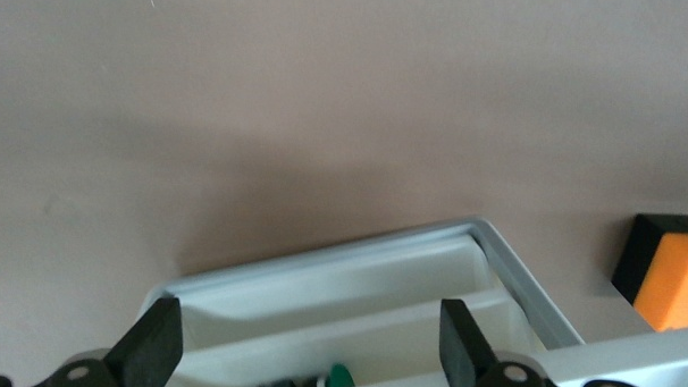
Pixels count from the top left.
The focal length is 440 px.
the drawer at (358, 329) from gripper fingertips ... 13.9 centimetres
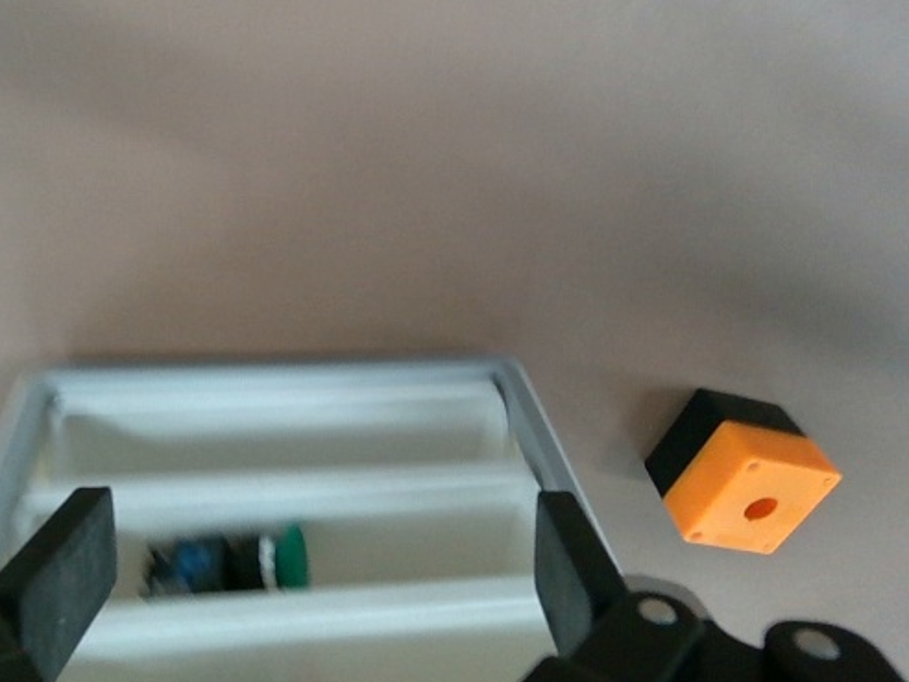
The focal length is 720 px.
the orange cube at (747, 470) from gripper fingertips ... 35.7 centimetres
